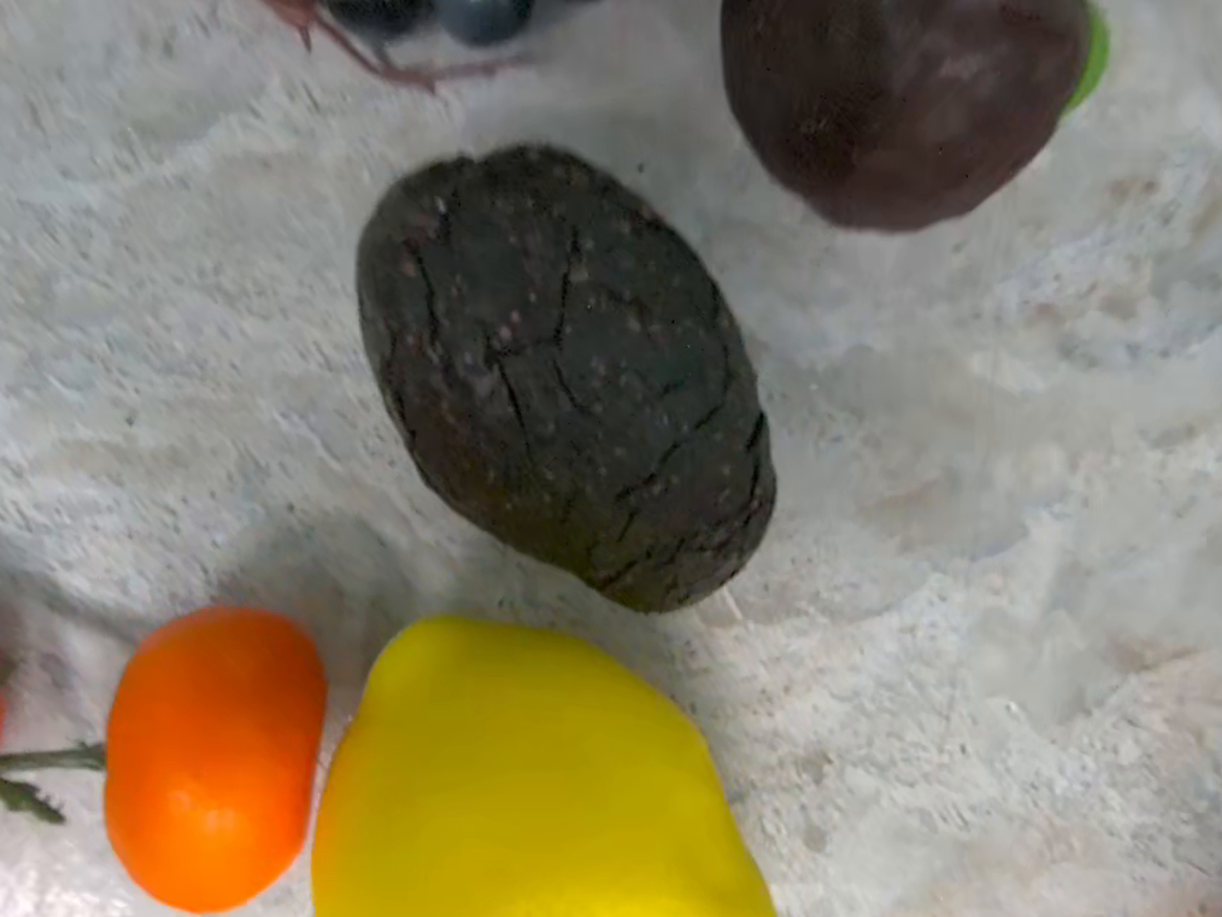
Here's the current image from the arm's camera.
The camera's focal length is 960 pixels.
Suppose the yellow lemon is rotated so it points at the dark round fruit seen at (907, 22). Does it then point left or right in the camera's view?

right

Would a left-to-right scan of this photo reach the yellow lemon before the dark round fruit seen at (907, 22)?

yes

